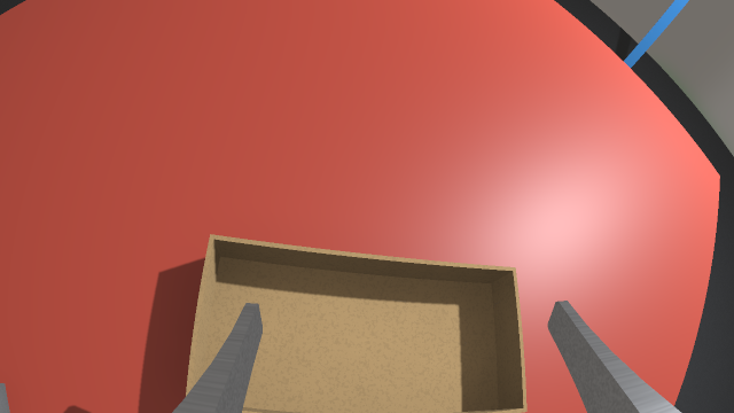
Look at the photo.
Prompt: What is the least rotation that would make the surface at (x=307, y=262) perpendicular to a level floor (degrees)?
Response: 1

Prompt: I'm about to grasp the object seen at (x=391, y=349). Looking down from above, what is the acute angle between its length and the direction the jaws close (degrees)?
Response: 1

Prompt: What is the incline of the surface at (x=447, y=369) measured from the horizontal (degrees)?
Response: 0

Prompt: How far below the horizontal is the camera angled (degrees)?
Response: 59

